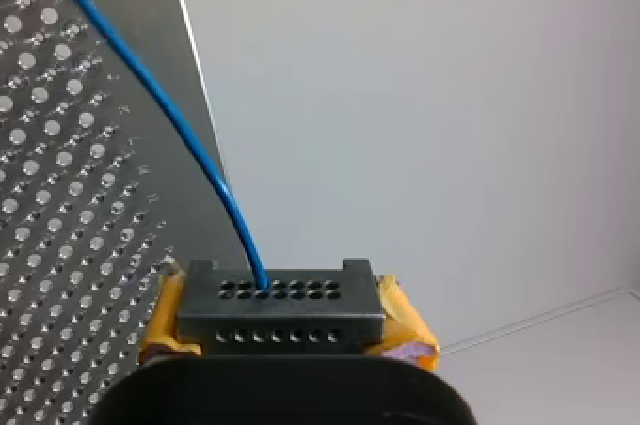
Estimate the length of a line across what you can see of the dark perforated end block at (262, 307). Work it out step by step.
Real span: about 4.0 cm
Endpoints: (177, 307), (381, 307)
Span in the image = 381 - 177 = 204 px
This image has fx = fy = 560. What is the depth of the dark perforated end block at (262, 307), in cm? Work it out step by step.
Depth = focal length * real span / span in the image = 560 * 4.0 / 204 = 11.0 cm
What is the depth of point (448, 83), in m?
1.114
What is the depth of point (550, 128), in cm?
122.3
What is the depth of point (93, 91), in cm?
33.4
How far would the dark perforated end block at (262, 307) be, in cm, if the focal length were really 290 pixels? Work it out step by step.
Depth = focal length * real span / span in the image = 290 * 4.0 / 204 = 5.7 cm
